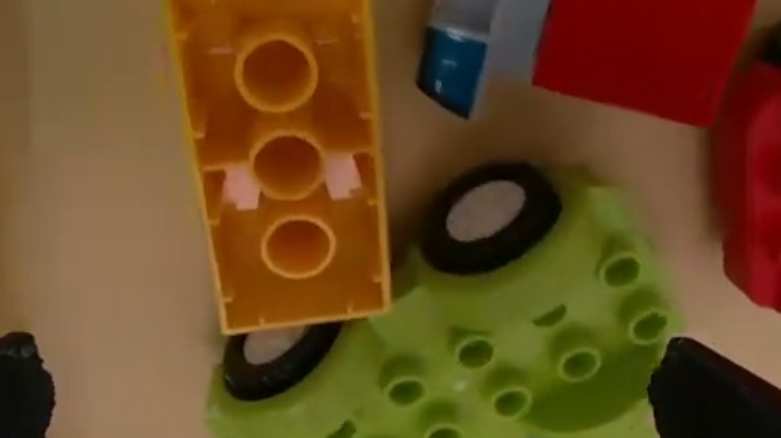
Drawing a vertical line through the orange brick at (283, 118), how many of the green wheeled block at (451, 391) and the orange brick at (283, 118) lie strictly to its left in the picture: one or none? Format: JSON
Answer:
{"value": "none"}
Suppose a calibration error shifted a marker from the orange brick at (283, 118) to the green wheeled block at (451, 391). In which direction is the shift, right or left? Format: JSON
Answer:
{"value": "right"}
